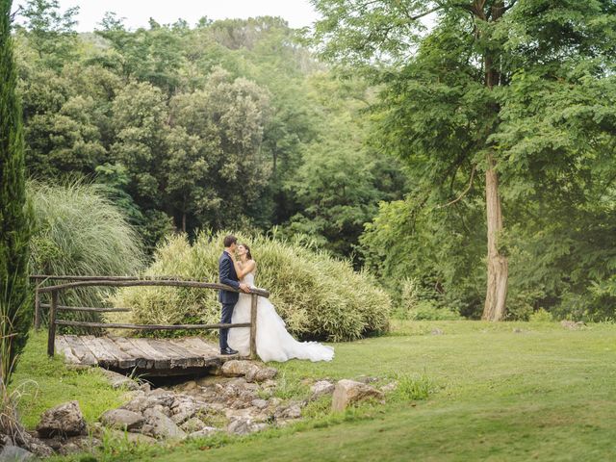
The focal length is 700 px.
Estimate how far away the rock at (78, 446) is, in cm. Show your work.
Edge pixels: (60, 446), (102, 444)
Real size ≈ 38.0 cm
Size in the image = √((102 − 60)² + (446 − 444)²) = 42 px
Depth = focal length × real size / size in the image = 700 × 38.0 / 42 = 633.3 cm
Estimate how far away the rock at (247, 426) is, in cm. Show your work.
Edge pixels: (227, 426), (268, 426)
Real size ≈ 40.4 cm
Size in the image = 268 − 227 = 41 px
Depth = focal length × real size / size in the image = 700 × 40.4 / 41 = 689.8 cm
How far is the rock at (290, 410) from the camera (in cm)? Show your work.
Edge pixels: (281, 412), (301, 412)
Real size ≈ 21.9 cm
Size in the image = 301 − 281 = 20 px
Depth = focal length × real size / size in the image = 700 × 21.9 / 20 = 766.5 cm
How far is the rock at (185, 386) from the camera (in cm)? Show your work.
Edge pixels: (173, 388), (198, 385)
Real size ≈ 36.4 cm
Size in the image = √((198 − 173)² + (388 − 385)²) = 25 px
Depth = focal length × real size / size in the image = 700 × 36.4 / 25 = 1019.2 cm
